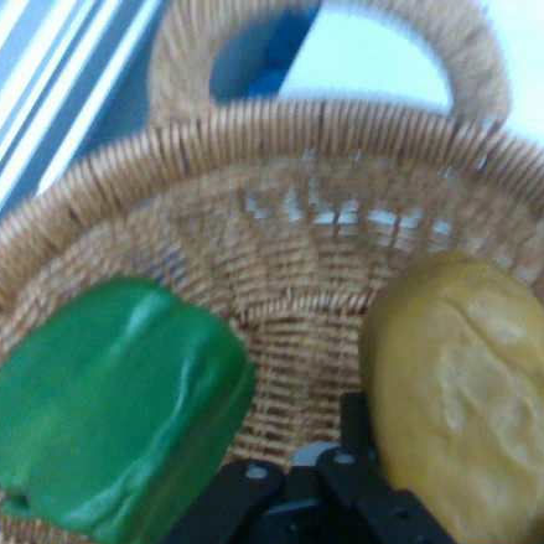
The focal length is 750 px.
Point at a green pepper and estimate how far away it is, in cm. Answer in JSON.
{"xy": [103, 424], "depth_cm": 19.7}
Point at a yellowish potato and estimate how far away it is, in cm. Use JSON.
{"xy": [465, 378], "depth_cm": 14.7}
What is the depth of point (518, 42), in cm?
31.6
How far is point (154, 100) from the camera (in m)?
0.21
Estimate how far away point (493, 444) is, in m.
0.14
